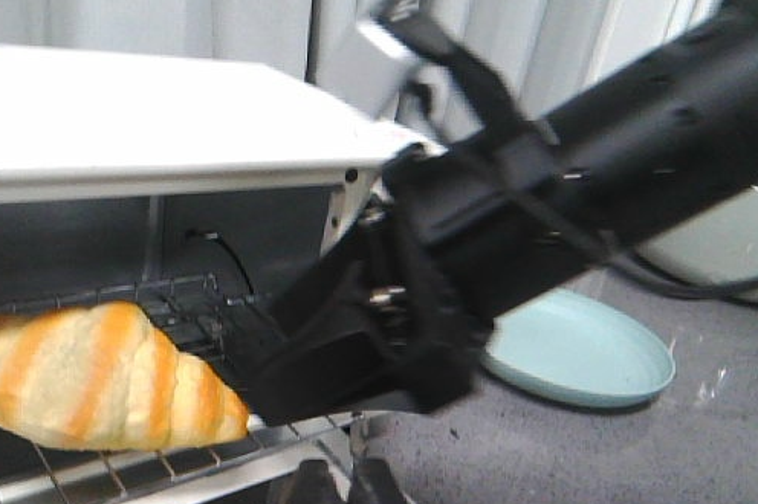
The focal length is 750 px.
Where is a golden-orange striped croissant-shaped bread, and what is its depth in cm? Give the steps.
Location: (72, 379)
Edges: (65, 309), (70, 448)
Apparent size = √((70 - 65)² + (448 - 309)²) = 139 px
Real size ≈ 6.3 cm
Distance from the camera = focal length · real size / apparent size = 750 · 6.3 / 139 = 34.0 cm
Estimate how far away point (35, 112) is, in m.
0.34
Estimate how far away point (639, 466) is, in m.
0.54
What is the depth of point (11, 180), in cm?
27.4
